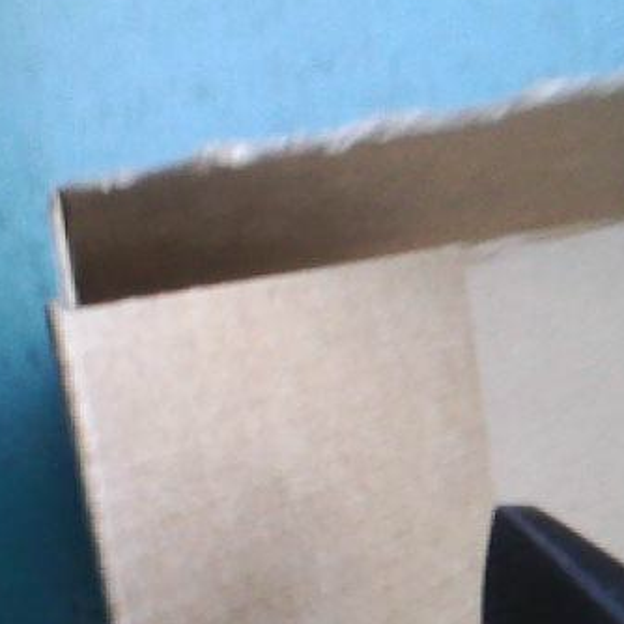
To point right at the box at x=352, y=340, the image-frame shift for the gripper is up.
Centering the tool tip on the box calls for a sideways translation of 0.030 m to the right.
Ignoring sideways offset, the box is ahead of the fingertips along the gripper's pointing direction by 0.062 m.
